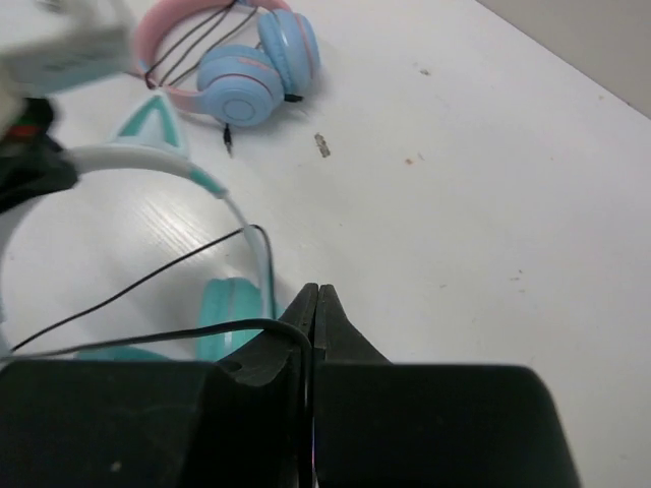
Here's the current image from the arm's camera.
Comparing how far point (x=457, y=59) and point (x=279, y=297) are from the camera, the farther is point (x=457, y=59).
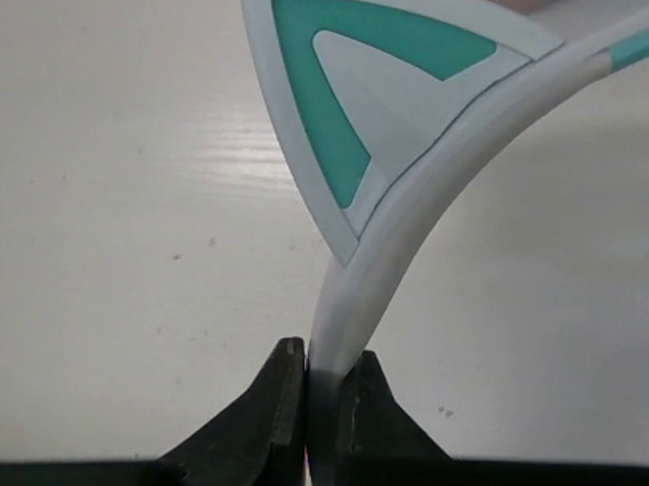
Comparing how far point (x=504, y=231) and point (x=334, y=78) are from the camera, the farther is point (x=504, y=231).
